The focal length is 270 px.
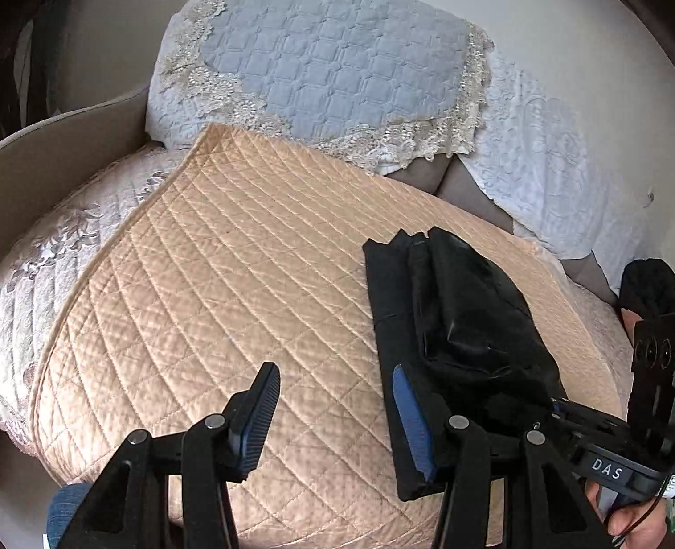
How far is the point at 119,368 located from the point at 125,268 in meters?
0.098

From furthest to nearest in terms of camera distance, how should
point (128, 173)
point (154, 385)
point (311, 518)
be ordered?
point (128, 173) → point (154, 385) → point (311, 518)

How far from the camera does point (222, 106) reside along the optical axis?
0.417m

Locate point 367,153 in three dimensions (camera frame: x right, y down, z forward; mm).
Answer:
(59, -238, 496)

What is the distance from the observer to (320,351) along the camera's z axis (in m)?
0.201

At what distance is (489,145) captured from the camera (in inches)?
20.49

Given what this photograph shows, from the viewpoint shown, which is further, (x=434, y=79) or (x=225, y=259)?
(x=434, y=79)

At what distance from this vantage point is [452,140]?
0.510m

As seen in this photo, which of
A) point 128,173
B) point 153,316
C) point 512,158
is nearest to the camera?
point 153,316

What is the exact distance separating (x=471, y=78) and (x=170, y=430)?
741mm

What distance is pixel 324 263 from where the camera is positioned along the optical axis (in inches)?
11.31

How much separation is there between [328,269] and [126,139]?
1.642ft

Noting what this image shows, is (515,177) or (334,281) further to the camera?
(515,177)

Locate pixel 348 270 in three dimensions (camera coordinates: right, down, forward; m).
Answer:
(0.011, -0.004, 0.291)

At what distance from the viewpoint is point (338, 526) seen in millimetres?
112

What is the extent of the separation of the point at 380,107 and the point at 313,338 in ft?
1.494

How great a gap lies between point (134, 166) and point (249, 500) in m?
0.497

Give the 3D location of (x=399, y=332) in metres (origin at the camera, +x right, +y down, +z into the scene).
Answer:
(0.050, 0.046, 0.211)

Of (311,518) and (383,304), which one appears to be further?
(383,304)

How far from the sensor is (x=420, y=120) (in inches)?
18.60

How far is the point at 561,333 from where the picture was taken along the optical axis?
14.61 inches

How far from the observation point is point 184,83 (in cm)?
38.5

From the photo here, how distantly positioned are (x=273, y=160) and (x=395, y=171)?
0.799 ft
